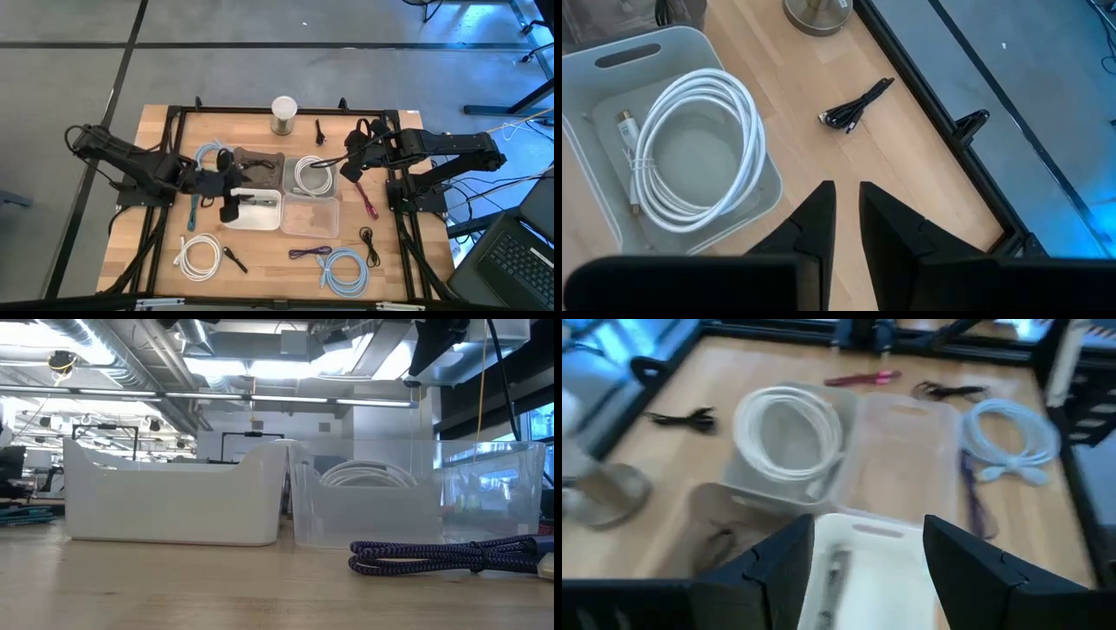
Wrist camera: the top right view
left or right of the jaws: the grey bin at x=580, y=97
left

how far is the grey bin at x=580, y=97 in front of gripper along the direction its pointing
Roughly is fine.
approximately 18 cm

